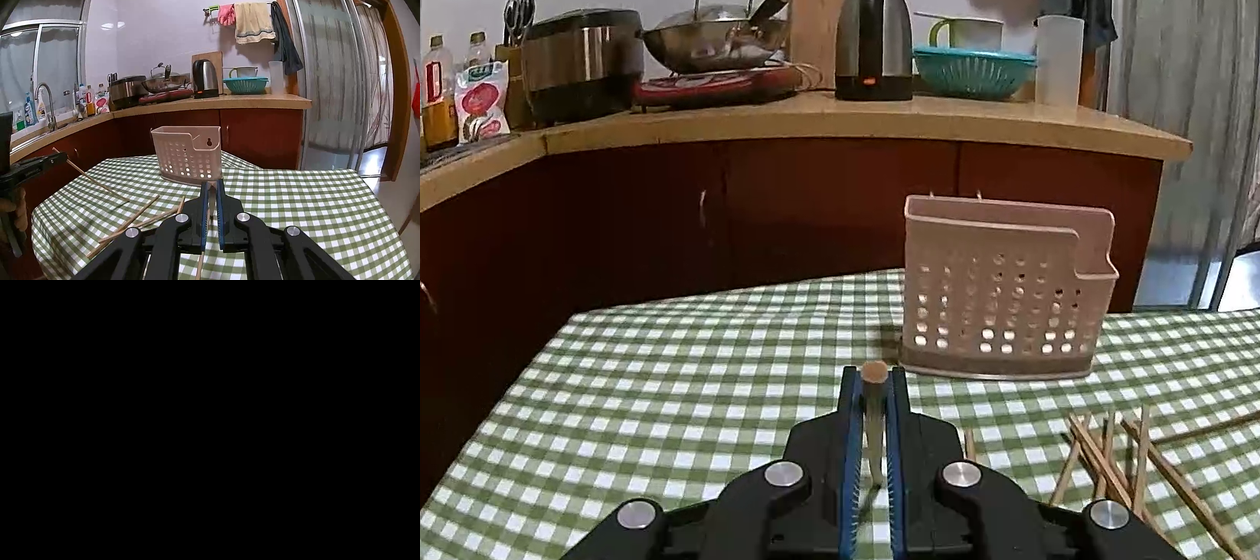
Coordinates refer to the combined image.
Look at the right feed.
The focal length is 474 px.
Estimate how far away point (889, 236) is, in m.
0.747
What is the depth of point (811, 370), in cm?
41.6
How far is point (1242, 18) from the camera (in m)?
1.129
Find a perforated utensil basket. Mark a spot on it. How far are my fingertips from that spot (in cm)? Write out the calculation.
Where the fingertips would meet: at (873, 389), depth ≈ 13.1 cm
Perforated utensil basket: at (1009, 287), depth ≈ 36.6 cm
Ahead = object depth - fingertip depth = 36.6 - 13.1 = 23.5 cm
Right of the fingertips ≈ 10.8 cm
Down from the fingertips ≈ -1.8 cm
Distance = √(ahead² + right² + down²) = √(23.5² + 10.8² + (-1.8)²) = 25.9 cm
